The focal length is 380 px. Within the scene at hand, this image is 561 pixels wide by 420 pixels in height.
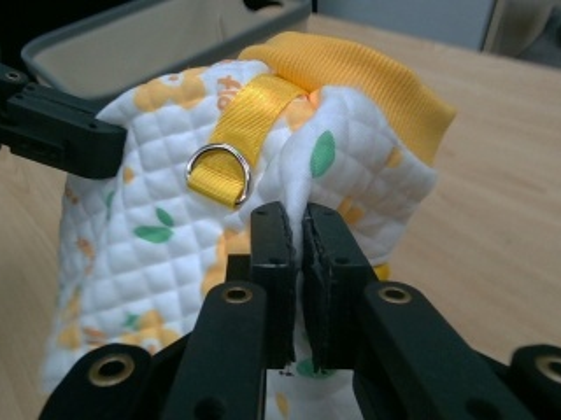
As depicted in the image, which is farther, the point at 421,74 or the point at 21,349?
the point at 421,74

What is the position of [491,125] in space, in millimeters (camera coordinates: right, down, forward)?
(192, -78, 357)

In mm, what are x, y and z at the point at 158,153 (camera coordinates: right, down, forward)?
(-41, -19, 127)

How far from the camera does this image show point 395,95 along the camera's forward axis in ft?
0.419

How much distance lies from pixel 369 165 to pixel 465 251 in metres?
0.189

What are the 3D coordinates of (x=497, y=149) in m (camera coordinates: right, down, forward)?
(0.183, -0.052, 0.333)

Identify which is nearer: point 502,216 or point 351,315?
point 351,315

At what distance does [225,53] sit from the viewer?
1.109ft

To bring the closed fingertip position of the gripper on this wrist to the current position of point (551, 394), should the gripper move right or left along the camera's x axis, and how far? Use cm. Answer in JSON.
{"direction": "right", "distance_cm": 3.2}

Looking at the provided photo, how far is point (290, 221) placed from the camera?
9.5 centimetres

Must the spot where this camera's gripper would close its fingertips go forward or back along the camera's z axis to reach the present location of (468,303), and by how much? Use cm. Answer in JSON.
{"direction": "forward", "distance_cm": 12.4}

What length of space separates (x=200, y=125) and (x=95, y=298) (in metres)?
0.069

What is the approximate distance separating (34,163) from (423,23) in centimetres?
134.4

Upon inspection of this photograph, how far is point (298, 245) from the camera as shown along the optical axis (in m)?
0.093

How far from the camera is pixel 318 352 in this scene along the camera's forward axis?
79 millimetres

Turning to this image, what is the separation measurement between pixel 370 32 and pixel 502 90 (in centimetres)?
20.4

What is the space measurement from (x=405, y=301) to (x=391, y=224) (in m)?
0.077

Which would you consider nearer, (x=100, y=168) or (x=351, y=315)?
(x=351, y=315)

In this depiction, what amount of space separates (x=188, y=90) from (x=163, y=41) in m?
0.406

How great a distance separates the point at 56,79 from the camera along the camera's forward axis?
415mm

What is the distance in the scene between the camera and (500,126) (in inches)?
13.94

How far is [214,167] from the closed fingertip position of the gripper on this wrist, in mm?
32

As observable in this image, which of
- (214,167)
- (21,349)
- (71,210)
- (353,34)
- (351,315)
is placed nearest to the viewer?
(351,315)

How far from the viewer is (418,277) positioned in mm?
252

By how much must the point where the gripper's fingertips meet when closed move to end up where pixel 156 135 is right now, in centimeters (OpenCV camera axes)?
(-4.5, -3.2, 1.5)

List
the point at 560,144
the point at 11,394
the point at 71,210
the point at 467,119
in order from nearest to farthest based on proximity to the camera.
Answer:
the point at 71,210 → the point at 11,394 → the point at 560,144 → the point at 467,119

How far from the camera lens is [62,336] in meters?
0.135
